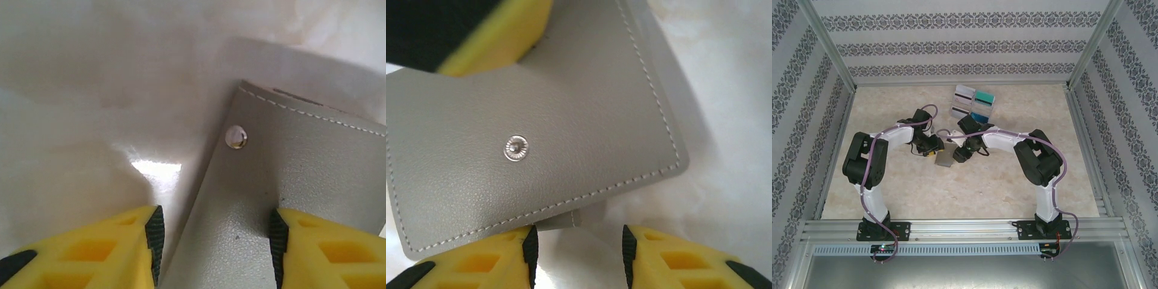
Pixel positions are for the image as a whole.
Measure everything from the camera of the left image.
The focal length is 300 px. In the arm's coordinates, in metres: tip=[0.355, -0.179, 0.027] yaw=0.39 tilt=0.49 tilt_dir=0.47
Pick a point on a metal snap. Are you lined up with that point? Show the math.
Metal snap: at (235, 136)
Where the gripper would land: (217, 221)
Gap right in the picture ≈ 0.006 m
Gap up in the picture ≈ 0.028 m
Picture right, in the arm's axes = (cos(yaw), sin(yaw)) = (cos(0.39), sin(0.39)) = (0.925, 0.380)
Picture up, in the arm's axes = (-sin(yaw), cos(yaw)) = (-0.380, 0.925)
Move = gap right * picture right + gap up * picture up = 0.006 * (0.925, 0.380) + 0.028 * (-0.380, 0.925) = (-0.005, 0.028) m
New position = tip + move = (0.355, -0.179) + (-0.005, 0.028) = (0.350, -0.151) m
Distance to move = sqrt((-0.005)^2 + 0.028^2) = 0.028 m
Lined up (within 0.02 m)? 0.028 >= 0.02, so no
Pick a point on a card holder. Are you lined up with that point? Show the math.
Card holder: at (319, 171)
Where the gripper would land: (217, 221)
Gap right in the picture ≈ 0.028 m
Gap up in the picture ≈ 0.016 m
Picture right, in the arm's axes = (cos(yaw), sin(yaw)) = (cos(0.39), sin(0.39)) = (0.925, 0.380)
Picture up, in the arm's axes = (-sin(yaw), cos(yaw)) = (-0.380, 0.925)
Move = gap right * picture right + gap up * picture up = 0.028 * (0.925, 0.380) + 0.016 * (-0.380, 0.925) = (0.020, 0.025) m
New position = tip + move = (0.355, -0.179) + (0.020, 0.025) = (0.375, -0.154) m
Distance to move = sqrt(0.020^2 + 0.025^2) = 0.032 m
Lined up (within 0.02 m)? 0.032 >= 0.02, so no
